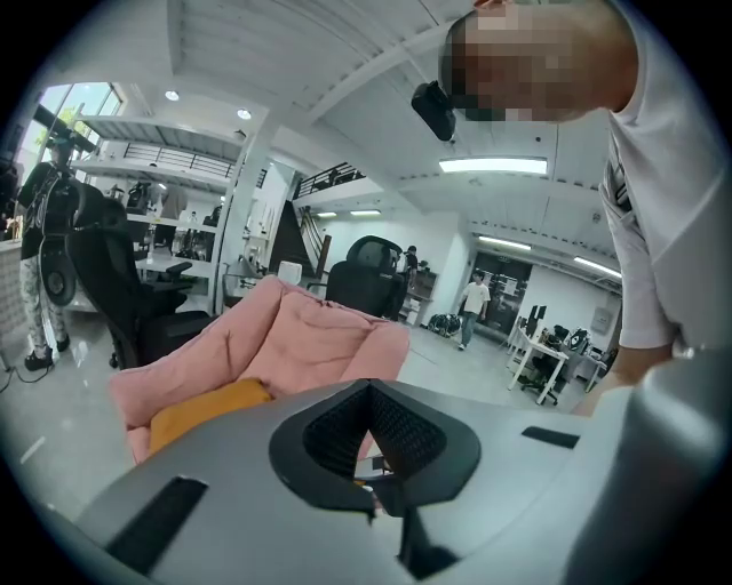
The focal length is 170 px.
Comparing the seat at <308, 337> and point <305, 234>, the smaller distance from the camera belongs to the seat at <308, 337>.
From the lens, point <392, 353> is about 0.48 metres away.
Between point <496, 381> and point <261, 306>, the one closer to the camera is point <261, 306>.
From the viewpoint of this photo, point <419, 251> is 4.33 metres away.
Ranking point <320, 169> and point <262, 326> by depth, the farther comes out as point <320, 169>.
